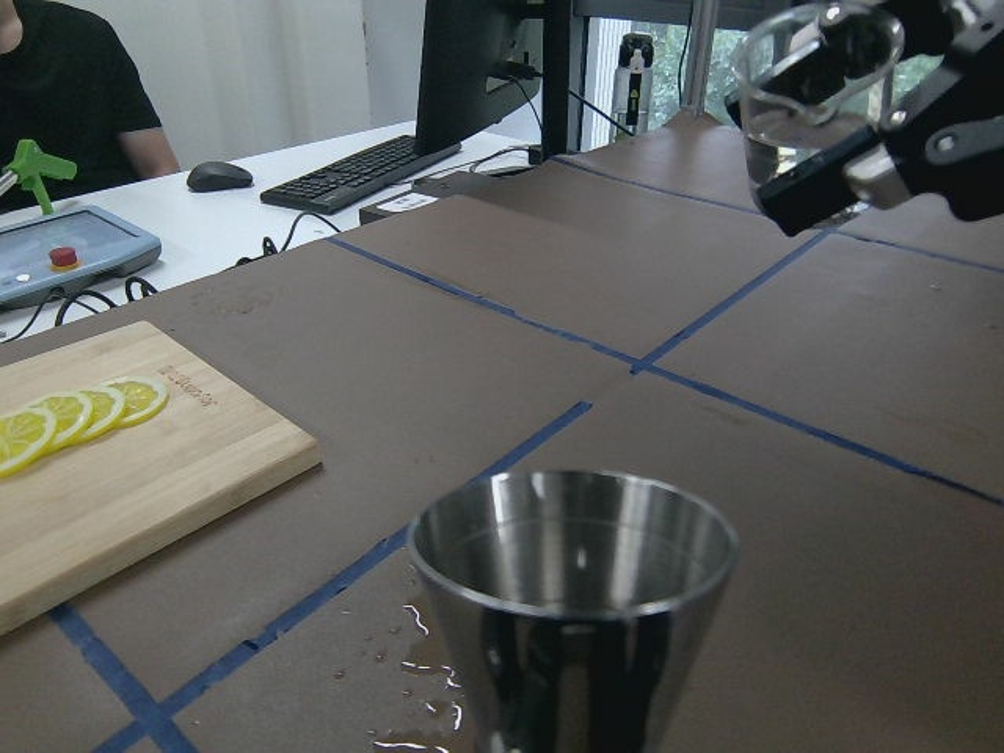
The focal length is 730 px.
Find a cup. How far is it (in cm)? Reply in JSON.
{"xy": [573, 584], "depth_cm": 13.4}
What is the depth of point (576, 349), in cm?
58.7
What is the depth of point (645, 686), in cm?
9.7
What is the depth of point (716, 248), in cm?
77.5
